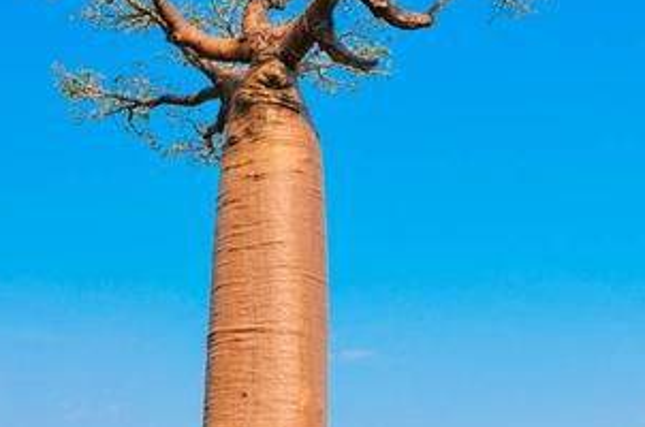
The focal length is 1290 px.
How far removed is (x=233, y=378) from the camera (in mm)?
10719

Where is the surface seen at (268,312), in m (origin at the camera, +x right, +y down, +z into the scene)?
(-0.45, 0.83, 10.80)

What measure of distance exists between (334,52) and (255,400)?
352 centimetres

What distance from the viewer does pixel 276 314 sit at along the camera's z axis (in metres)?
10.8

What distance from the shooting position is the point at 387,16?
11.6 meters

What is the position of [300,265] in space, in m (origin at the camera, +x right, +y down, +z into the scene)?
(-0.19, 0.45, 11.04)

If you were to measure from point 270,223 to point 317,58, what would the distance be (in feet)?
9.68

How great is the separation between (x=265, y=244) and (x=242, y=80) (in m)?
1.89

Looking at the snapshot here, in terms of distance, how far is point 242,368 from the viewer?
35.1 ft

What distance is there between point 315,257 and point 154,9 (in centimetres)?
328

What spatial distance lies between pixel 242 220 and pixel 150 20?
287cm

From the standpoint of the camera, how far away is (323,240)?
11455 mm

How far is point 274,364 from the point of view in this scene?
34.9 feet

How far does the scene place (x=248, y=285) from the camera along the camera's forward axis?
11.0 meters

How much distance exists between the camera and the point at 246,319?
35.6 ft

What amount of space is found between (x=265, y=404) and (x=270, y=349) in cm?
47

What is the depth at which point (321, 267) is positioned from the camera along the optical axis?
37.1 feet

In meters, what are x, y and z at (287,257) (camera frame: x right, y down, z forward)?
(-0.30, 0.37, 11.00)
